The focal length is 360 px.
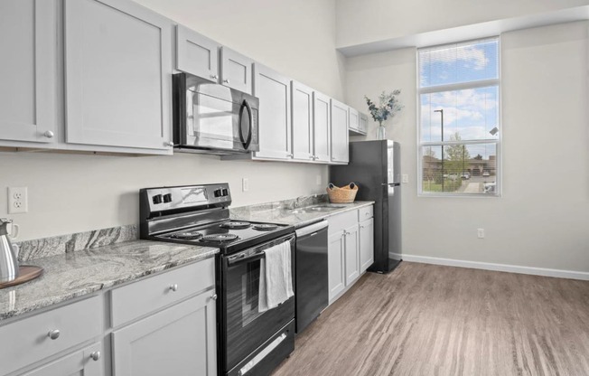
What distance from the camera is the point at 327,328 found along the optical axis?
2879 millimetres

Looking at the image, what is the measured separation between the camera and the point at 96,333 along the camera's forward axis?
123cm

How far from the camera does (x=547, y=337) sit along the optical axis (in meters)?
2.69

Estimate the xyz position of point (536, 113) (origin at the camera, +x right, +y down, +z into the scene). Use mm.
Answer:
(2916, -899, 4285)

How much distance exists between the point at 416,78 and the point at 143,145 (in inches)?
166

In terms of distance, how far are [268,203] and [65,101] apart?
2.13 m

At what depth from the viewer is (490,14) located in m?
4.14

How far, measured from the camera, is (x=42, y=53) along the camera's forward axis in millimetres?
1332

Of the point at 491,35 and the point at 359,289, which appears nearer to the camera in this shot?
the point at 359,289

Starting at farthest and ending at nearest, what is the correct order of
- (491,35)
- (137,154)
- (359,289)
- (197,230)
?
(491,35) → (359,289) → (197,230) → (137,154)

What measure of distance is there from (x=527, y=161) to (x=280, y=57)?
10.6ft

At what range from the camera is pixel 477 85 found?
4637mm

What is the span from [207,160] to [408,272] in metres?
3.05

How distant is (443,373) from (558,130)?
346 centimetres

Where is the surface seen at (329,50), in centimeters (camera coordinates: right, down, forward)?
(47, -186, 480)

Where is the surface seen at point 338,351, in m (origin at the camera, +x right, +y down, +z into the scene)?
(0.31, 1.16, 2.52)

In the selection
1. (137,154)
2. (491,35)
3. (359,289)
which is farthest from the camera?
(491,35)

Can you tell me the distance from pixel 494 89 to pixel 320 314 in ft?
12.0

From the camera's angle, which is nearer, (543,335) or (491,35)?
(543,335)

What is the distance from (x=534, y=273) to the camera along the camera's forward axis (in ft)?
14.2

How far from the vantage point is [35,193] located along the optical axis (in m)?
1.62

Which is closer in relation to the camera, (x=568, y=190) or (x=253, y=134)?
(x=253, y=134)

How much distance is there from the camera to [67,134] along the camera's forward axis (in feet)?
4.64
